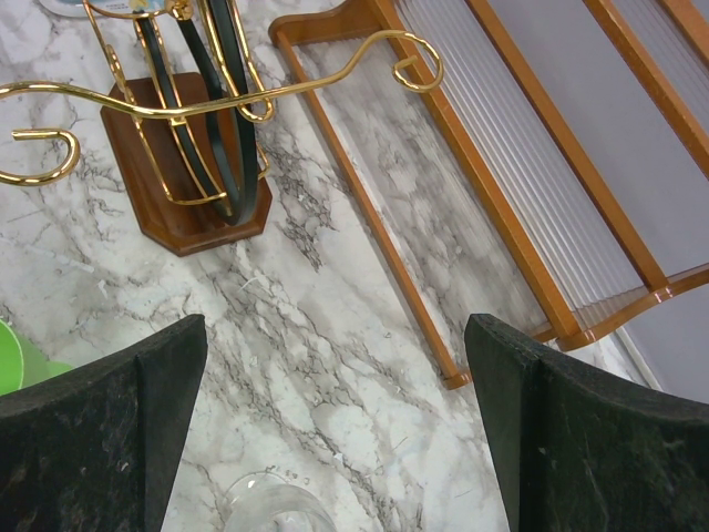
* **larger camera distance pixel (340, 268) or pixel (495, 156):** pixel (340, 268)
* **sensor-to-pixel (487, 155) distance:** 412 millimetres
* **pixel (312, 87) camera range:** 237 millimetres
